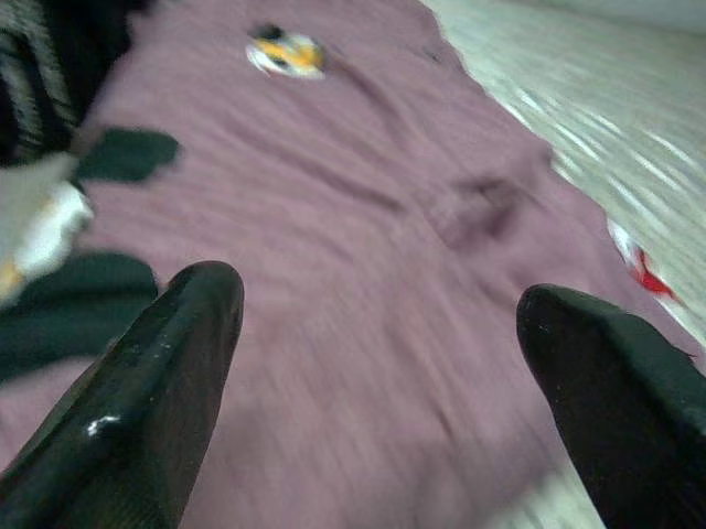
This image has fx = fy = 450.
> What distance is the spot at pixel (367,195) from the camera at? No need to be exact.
Around 31cm
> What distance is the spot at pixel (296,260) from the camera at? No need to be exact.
Around 24cm
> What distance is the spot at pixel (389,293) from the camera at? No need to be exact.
Around 18cm
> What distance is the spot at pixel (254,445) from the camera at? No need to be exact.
Around 13cm
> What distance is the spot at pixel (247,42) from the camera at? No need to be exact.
Around 50cm
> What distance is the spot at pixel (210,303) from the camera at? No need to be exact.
Around 8cm
